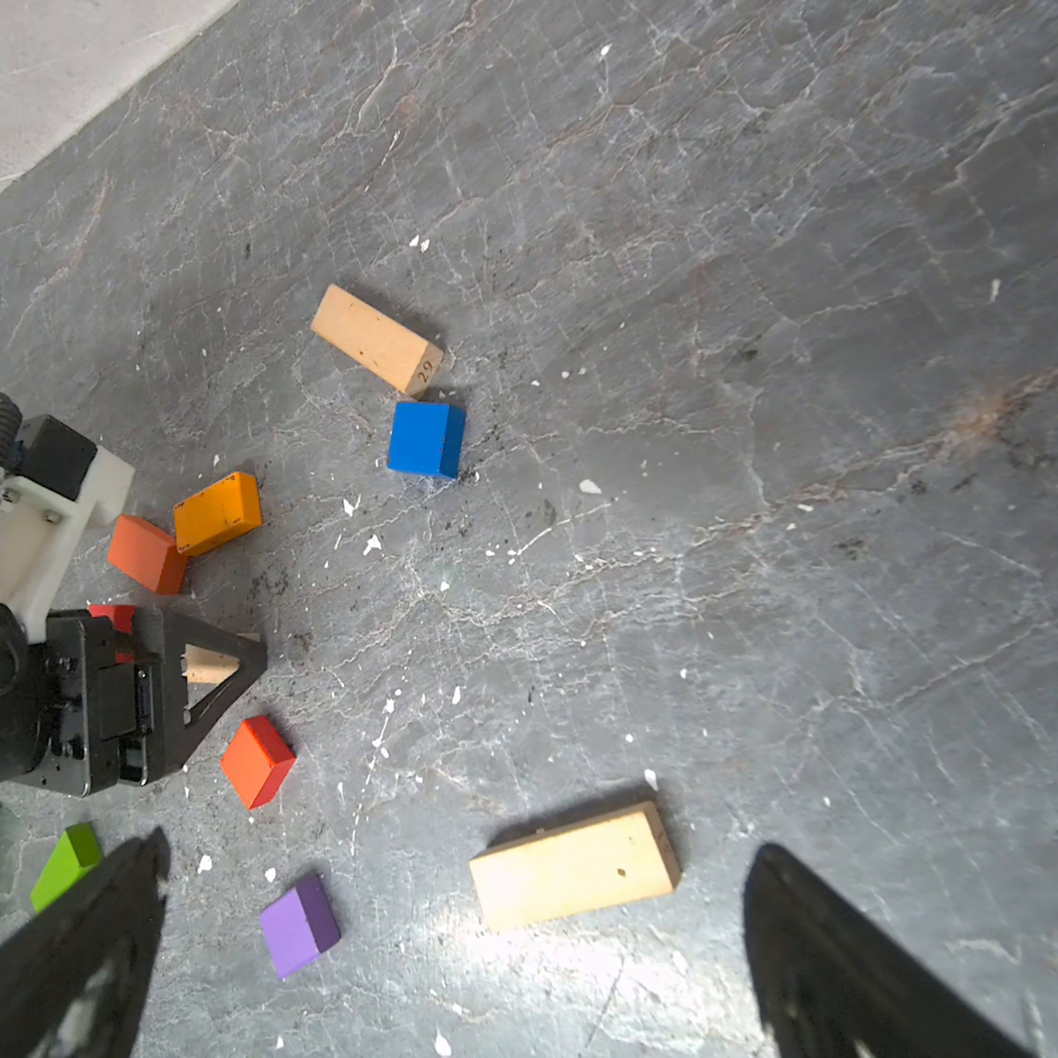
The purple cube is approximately thirty-four millimetres in width.
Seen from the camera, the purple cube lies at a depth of two hundred seventy-three millimetres.
